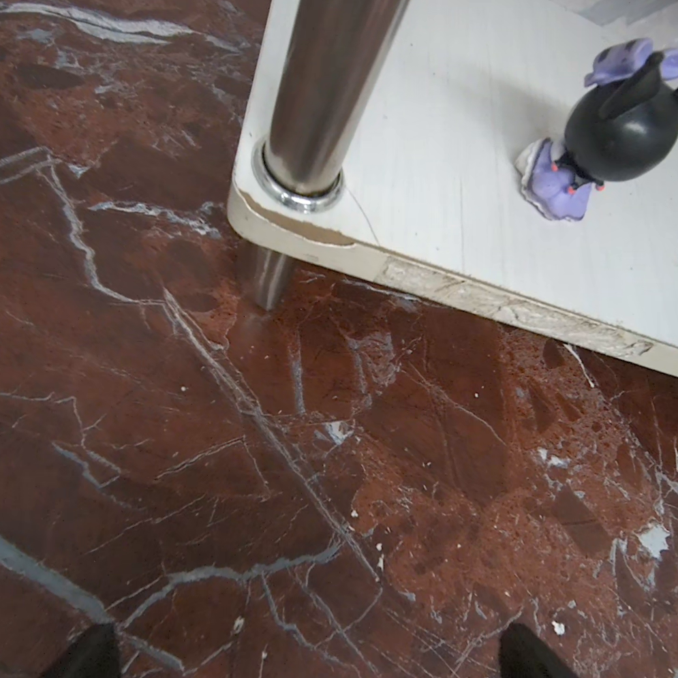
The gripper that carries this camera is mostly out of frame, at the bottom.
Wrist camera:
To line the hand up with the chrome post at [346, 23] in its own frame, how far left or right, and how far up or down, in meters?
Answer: 0.007 right, 0.110 up
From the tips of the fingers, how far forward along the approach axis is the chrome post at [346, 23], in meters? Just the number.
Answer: 0.061
